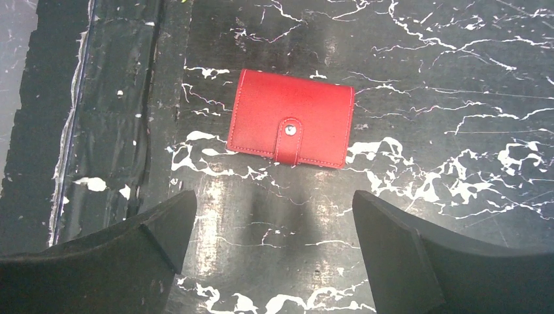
Horizontally, the red card holder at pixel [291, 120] is offset from the gripper to the right.
Along where the gripper points, the separation between its tips and the red card holder is 10.3 cm.
